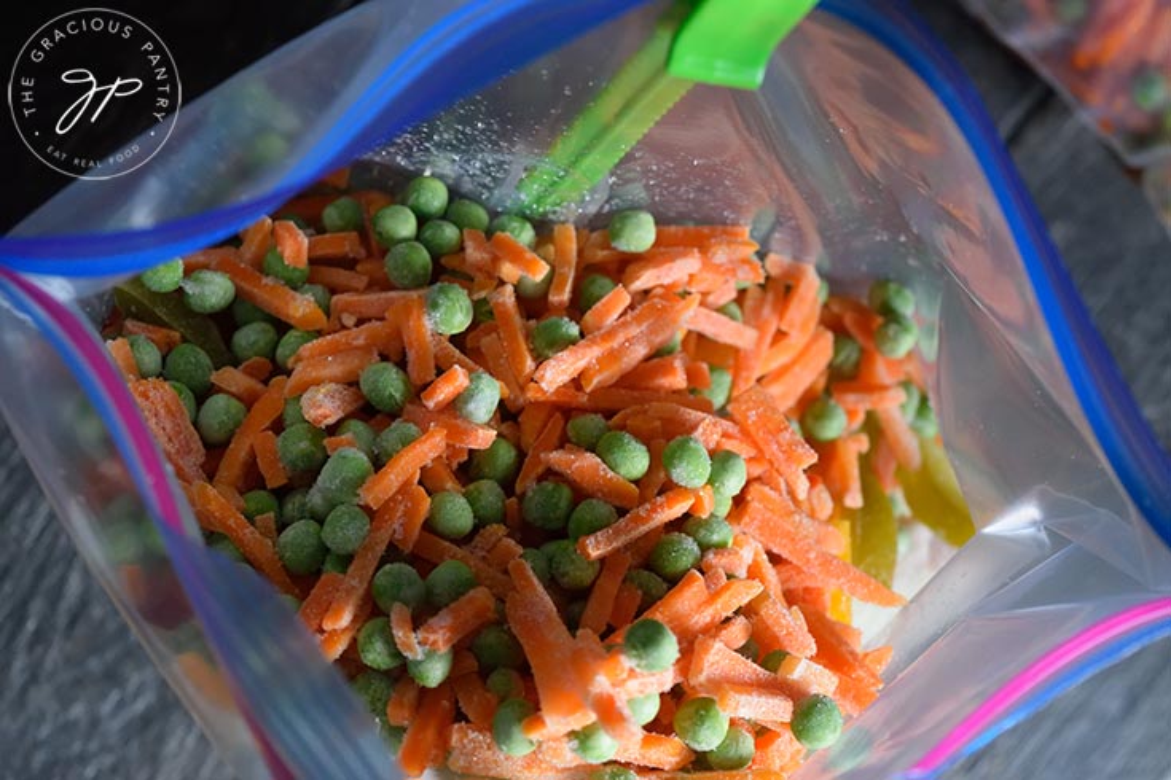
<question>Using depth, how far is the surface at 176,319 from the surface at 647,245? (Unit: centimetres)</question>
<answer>8.2</answer>
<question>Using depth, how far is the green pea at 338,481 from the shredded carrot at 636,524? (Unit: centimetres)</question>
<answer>4.7</answer>
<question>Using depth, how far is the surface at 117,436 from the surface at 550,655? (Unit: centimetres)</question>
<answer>7.1</answer>
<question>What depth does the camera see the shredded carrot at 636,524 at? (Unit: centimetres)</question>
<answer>31.5</answer>
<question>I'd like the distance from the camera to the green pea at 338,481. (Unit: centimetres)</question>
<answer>31.0</answer>
